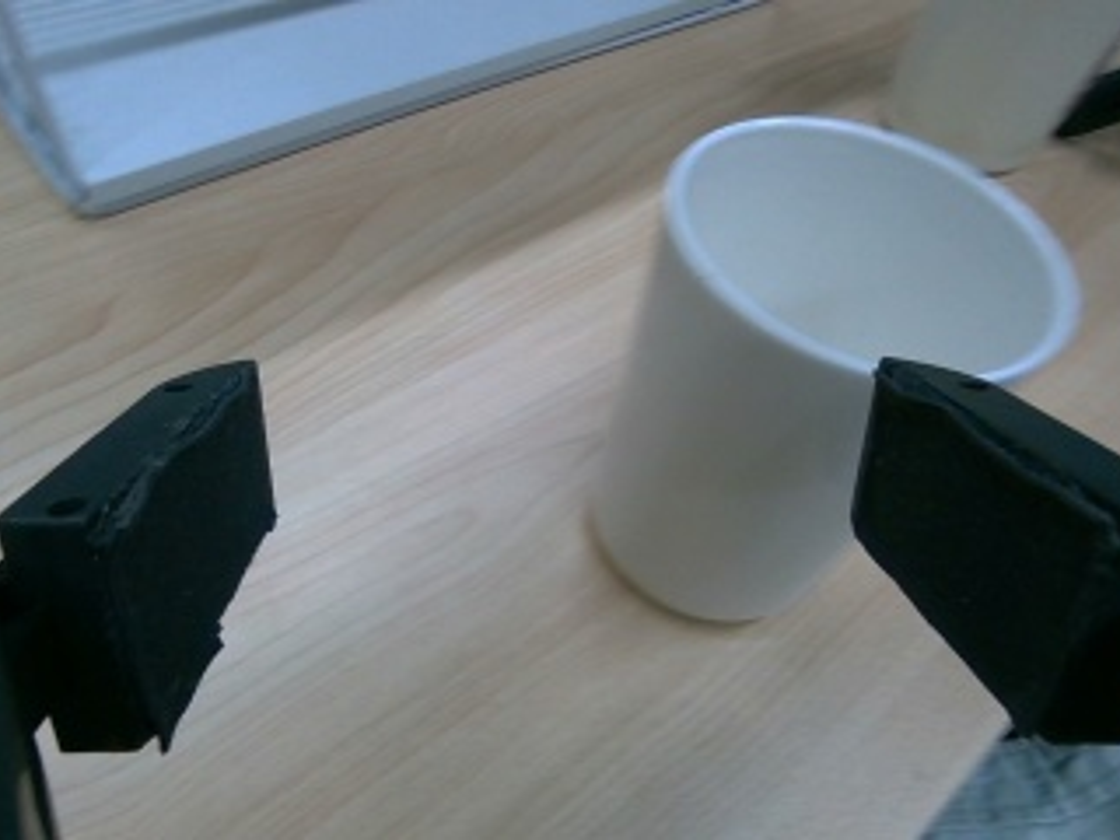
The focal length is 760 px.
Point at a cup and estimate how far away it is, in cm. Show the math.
Position in the image: (852, 253)
Edges: (591, 522), (961, 164)
Size in the image = √((961 − 591)² + (522 − 164)²) = 515 px
Physical size ≈ 11.9 cm
Distance from the camera = focal length × physical size / size in the image = 760 × 11.9 / 515 = 17.6 cm
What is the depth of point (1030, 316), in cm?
14.0
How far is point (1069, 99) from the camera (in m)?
0.32
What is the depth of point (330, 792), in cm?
16.7
